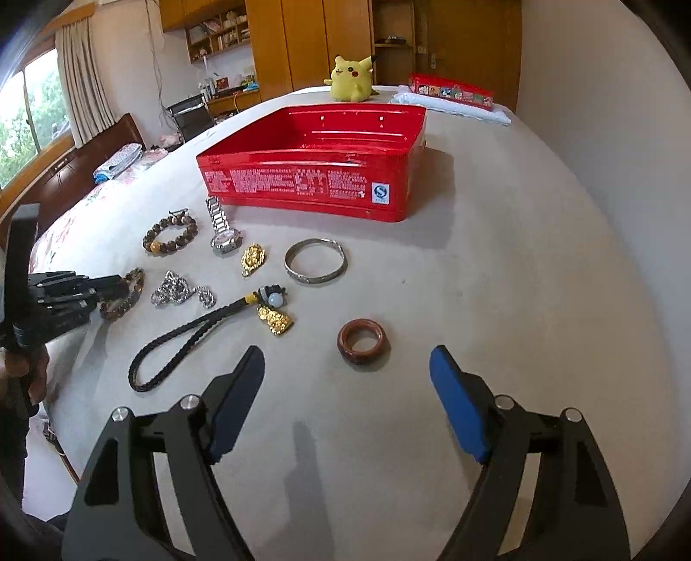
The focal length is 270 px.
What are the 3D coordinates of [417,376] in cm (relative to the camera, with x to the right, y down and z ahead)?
(4.1, 5.4, 14.4)

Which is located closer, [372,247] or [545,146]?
[372,247]

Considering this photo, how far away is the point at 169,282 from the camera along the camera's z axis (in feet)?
0.683

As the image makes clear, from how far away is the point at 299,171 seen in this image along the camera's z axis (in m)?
0.230

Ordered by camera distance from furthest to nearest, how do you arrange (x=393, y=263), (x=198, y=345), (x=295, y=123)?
(x=295, y=123) → (x=393, y=263) → (x=198, y=345)

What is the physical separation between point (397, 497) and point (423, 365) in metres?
0.079

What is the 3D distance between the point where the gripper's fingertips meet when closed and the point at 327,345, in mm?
36

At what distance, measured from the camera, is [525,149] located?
415mm

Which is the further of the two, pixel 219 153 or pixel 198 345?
pixel 219 153

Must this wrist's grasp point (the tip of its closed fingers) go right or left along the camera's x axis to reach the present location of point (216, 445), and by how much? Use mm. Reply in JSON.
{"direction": "left", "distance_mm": 38}

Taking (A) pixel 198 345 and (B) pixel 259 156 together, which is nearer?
(A) pixel 198 345

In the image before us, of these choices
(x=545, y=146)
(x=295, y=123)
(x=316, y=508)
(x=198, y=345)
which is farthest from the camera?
(x=545, y=146)

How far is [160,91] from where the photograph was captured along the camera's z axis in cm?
182.2

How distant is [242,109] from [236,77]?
86.0 centimetres

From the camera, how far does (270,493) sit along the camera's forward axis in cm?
10.2

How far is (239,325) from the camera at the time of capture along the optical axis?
176mm

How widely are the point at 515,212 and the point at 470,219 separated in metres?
0.070

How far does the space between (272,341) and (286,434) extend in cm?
6.2

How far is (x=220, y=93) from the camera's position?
226.1 centimetres

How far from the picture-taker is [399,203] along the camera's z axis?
22.8cm

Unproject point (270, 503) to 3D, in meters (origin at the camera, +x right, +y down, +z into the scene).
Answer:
(-0.040, 0.115, 0.098)

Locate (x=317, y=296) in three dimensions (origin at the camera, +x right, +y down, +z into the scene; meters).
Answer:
(-0.021, 0.010, 0.189)

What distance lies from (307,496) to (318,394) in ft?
0.199

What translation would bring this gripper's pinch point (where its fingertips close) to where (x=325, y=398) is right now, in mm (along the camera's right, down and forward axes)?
(-13, 28, 10)

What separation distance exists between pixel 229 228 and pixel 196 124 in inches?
101.72

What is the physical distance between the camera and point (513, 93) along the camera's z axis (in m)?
1.725

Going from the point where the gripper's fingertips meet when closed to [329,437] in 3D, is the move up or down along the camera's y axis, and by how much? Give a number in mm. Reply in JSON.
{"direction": "down", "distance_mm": 46}
